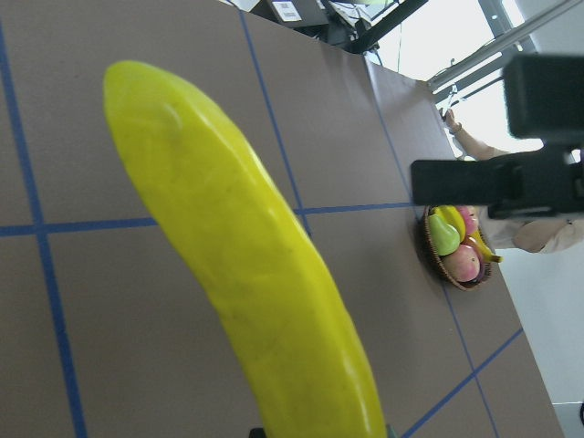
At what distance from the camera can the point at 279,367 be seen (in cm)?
12.7

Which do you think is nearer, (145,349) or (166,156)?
(166,156)

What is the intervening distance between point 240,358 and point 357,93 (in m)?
0.94

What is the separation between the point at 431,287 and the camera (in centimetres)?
93.0

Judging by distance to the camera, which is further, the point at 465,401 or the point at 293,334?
the point at 465,401

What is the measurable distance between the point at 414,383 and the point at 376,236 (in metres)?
0.28

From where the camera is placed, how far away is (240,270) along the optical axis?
12.4 centimetres

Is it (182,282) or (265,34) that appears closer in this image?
(182,282)

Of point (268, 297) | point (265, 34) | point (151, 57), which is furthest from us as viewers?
point (265, 34)

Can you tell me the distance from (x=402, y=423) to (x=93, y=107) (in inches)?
26.30

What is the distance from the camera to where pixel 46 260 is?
0.41 metres

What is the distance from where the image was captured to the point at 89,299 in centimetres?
42.8

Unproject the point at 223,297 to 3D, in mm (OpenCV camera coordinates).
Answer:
(-21, 23, 130)

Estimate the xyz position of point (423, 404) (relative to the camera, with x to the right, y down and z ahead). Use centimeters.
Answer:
(23.9, 33.4, 76.8)

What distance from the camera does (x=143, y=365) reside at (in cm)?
44.4

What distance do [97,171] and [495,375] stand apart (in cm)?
97.5

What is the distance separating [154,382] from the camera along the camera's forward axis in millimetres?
445

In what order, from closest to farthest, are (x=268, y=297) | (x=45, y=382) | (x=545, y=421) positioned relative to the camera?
(x=268, y=297) → (x=45, y=382) → (x=545, y=421)

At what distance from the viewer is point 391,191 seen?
3.126ft

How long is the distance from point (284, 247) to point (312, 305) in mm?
18

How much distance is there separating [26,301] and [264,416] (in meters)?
0.34

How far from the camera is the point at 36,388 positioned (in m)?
0.37

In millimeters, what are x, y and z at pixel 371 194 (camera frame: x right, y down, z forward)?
(167, -54, 885)
